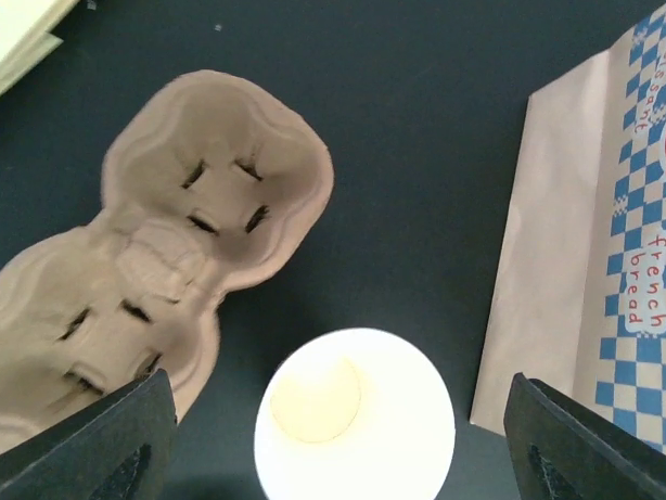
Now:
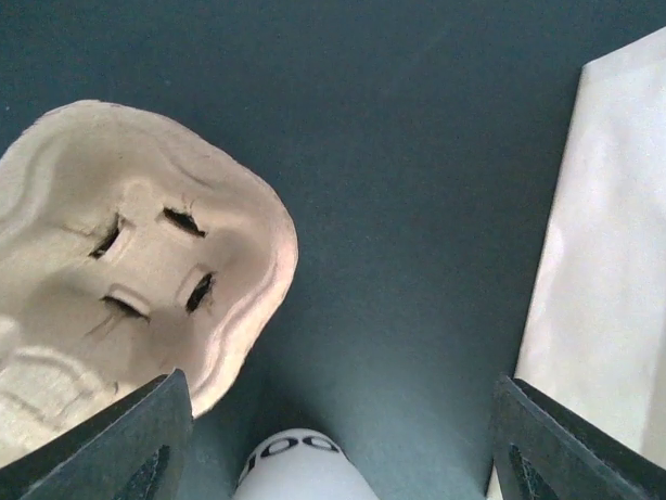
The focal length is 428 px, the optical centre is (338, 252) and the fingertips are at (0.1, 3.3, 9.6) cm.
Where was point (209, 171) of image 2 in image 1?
[281, 119]
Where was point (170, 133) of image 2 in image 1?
[258, 93]
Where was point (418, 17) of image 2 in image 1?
[411, 57]
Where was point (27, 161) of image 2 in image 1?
[167, 102]
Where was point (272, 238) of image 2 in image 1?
[319, 162]
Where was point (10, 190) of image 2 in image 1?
[155, 118]
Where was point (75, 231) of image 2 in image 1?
[180, 161]
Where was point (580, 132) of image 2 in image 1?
[528, 139]
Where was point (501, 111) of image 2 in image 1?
[472, 124]
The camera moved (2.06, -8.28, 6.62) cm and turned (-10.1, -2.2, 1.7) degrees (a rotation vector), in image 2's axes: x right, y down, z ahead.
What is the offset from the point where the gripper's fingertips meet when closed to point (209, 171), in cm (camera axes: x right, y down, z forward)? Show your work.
Match in image 1: (281, 119)
Lens distortion: small
With the camera's turn undone = (281, 119) rotated by (10.1, 2.2, -1.7) degrees = (289, 33)
Shift in y = 33 - 171 = -138 px
Pixels from centre = 33 - 252 = -219 px
Depth = (focal length * move down - pixels from centre * move ahead) / shift = (428 * (-8.28) - (-219) * 6.62) / (-138) = (-3543.84 - (-1449.78)) / (-138) = -2094.06 / (-138) = 15.2 cm
Right of the camera = (x - centre x) * depth / focal length = (209 - 338) * 15.2 / 428 = -4.6 cm
Down from the camera = (y - centre y) * depth / focal length = (171 - 252) * 15.2 / 428 = -2.9 cm
From the fingertips = (right, down, depth) - fingertips = (-4.6, -2.9, 15.2) - (0.1, 3.3, 9.6) = (-4.7, -6.2, 5.6) cm
Between the fingers? no
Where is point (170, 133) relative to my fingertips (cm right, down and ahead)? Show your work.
Match in image 1: (258, 93)
Lens distortion: small
With the camera's turn undone = (258, 93) rotated by (10.1, 2.2, -1.7) degrees = (263, 4)
Shift in y = 4 - 133 = -129 px
Pixels from centre = 4 - 252 = -248 px
Depth = (focal length * move down - pixels from centre * move ahead) / shift = (428 * (-8.28) - (-248) * 6.62) / (-129) = (-3543.84 - (-1641.76)) / (-129) = -1902.08 / (-129) = 14.7 cm
Right of the camera = (x - centre x) * depth / focal length = (170 - 338) * 14.7 / 428 = -5.8 cm
Down from the camera = (y - centre y) * depth / focal length = (133 - 252) * 14.7 / 428 = -4.1 cm
From the fingertips = (right, down, depth) - fingertips = (-5.8, -4.1, 14.7) - (0.1, 3.3, 9.6) = (-5.9, -7.4, 5.1) cm
Between the fingers? no
